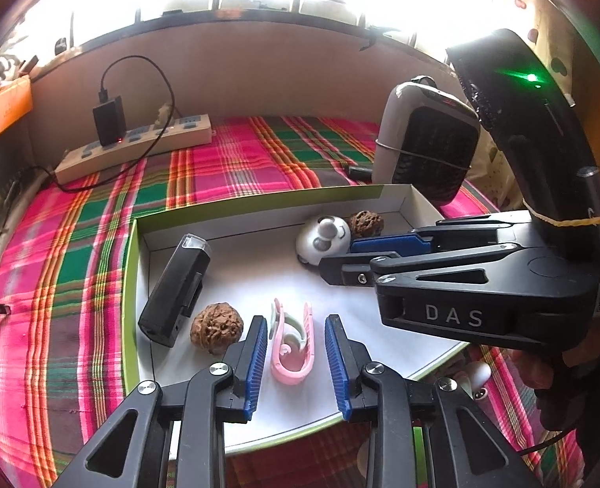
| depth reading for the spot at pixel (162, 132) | 24.9 centimeters |
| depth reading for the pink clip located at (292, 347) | 11.7 centimeters |
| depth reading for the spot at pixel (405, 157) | 21.2 centimeters |
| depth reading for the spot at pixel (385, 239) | 15.1 centimeters |
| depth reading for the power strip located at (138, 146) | 25.7 centimeters |
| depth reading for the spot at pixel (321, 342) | 13.6 centimeters |
